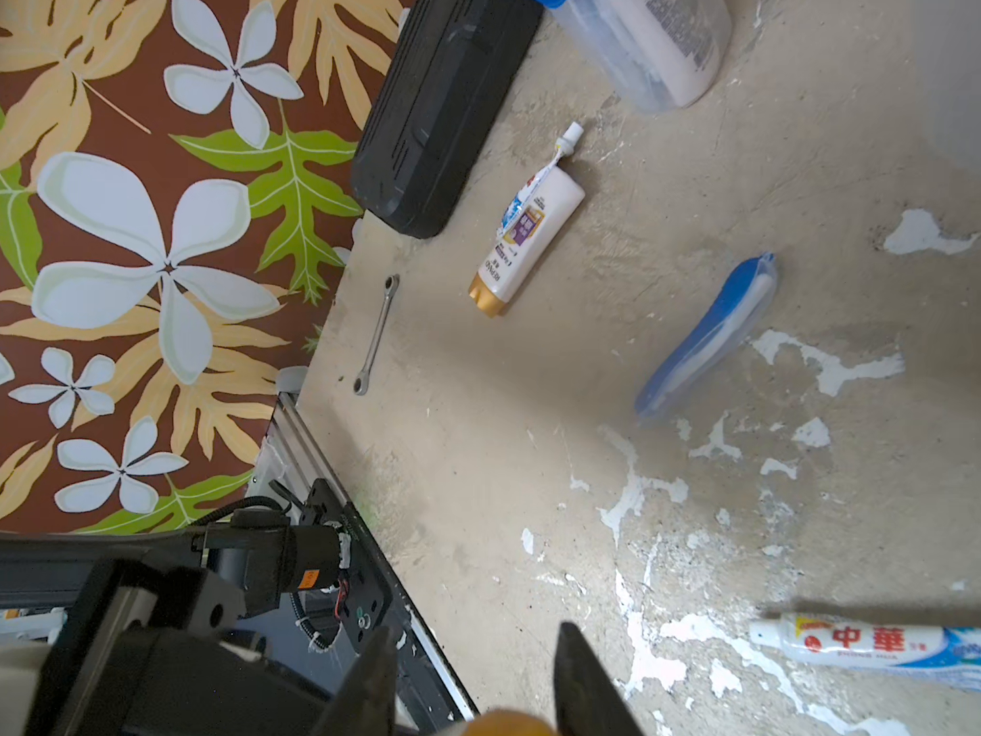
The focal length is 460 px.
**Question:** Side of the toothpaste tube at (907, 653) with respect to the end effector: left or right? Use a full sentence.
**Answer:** Horizontally, the toothpaste tube at (907, 653) is offset from the gripper to the right.

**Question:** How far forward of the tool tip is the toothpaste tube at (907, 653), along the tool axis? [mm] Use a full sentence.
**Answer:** For the fingertips to be even with the toothpaste tube at (907, 653), the arm must advance 59 millimeters.

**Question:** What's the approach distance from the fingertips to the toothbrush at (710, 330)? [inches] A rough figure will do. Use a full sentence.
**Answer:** The fingertips would come level with the toothbrush at (710, 330) after a forward move of 7 inches.

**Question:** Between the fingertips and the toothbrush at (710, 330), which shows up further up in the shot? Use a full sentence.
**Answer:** The toothbrush at (710, 330) is further up in the shot.

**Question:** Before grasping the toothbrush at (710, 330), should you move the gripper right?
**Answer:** Yes.

